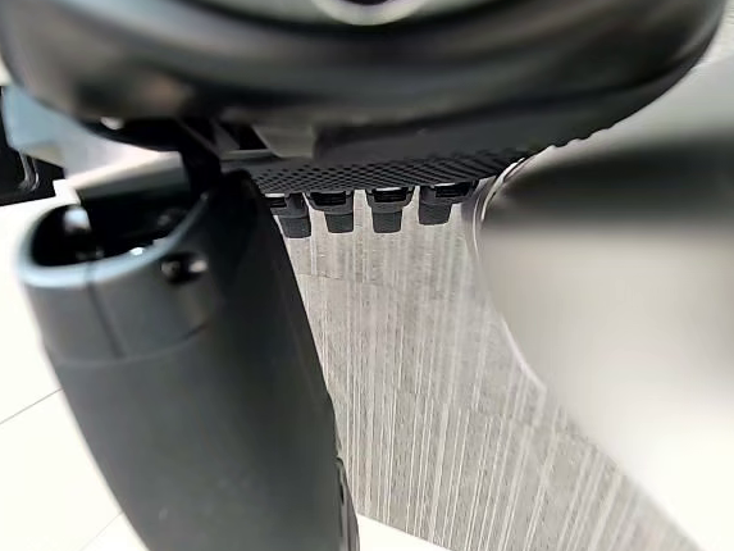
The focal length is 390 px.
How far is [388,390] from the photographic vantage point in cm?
85.1

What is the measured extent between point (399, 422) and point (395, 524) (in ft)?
1.105

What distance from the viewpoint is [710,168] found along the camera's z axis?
0.095 meters

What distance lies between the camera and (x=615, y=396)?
0.097 meters

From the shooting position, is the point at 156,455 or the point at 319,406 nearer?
the point at 156,455

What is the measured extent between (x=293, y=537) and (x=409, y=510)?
105.5 cm

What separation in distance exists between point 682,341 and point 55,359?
0.372 feet

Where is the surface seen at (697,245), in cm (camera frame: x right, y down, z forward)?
(7.5, -0.7, 8.9)

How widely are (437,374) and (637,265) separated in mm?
729

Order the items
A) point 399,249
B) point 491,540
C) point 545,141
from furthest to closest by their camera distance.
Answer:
1. point 491,540
2. point 399,249
3. point 545,141

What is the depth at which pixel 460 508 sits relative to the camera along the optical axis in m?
0.896

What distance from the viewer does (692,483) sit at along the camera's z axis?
0.084 metres

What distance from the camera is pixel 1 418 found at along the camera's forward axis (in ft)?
2.307

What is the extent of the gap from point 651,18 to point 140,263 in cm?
6.4

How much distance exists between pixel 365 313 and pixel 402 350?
0.355ft

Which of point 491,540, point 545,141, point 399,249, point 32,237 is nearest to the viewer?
point 32,237

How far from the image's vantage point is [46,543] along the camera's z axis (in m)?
0.801

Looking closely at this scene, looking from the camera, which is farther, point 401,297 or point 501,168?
point 401,297

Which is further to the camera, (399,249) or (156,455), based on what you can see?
(399,249)

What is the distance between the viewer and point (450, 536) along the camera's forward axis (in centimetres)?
94.3

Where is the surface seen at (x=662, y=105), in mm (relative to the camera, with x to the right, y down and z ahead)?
(83, -48, 111)

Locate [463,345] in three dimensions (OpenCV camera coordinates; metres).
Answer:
(0.184, 0.134, 0.745)

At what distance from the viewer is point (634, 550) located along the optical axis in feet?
2.511
